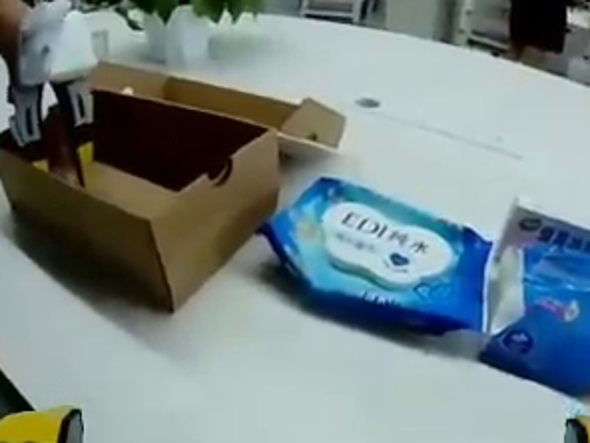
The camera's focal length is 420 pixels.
[request] Report the point-to-point distance between pixel (453, 34) and pixel (589, 436).
A) 178.1 centimeters
B) 719.8 centimeters
C) 88.6 centimeters
D) 358.1 centimeters
[reply] D
[request] Compute the depth of pixel (194, 38) in camera coordinates.
A) 57.7 centimeters
B) 82.9 centimeters
[reply] B
[request] Check: pixel (453, 34) nearer than 600 centimeters to camera?
A) Yes
B) No
[reply] A
[request] Estimate the distance between the camera and pixel (178, 436).
A) 41.4 centimeters
B) 23.3 centimeters
C) 73.4 centimeters
[reply] B
[request] Quick one: depth of pixel (589, 436)?
A) 13.8 centimeters
B) 7.7 centimeters
[reply] B
[request] Who's farther from the camera here, pixel (12, 434) or pixel (44, 364)?
A) pixel (12, 434)
B) pixel (44, 364)
[reply] B
